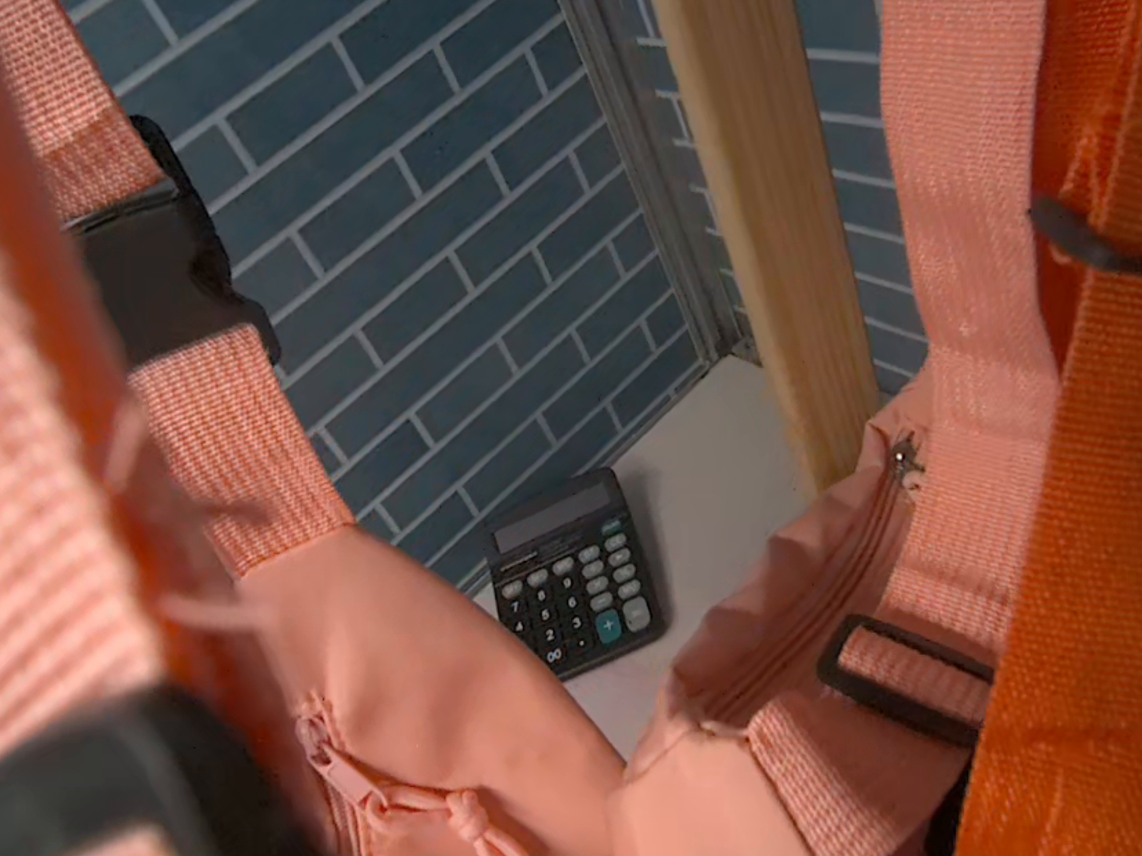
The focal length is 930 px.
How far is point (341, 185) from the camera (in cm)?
64.3
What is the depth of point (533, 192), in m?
0.726
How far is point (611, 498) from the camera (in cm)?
71.0
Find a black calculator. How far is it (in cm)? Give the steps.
Position in the image: (567, 557)
Edges: (538, 497), (604, 663)
Size in pixels = sqrt((604 - 538)**2 + (663 - 497)**2) = 179 px
Physical size ~ 13.9 cm
Distance = focal length * physical size / size in pixels = 930 * 13.9 / 179 = 72.2 cm
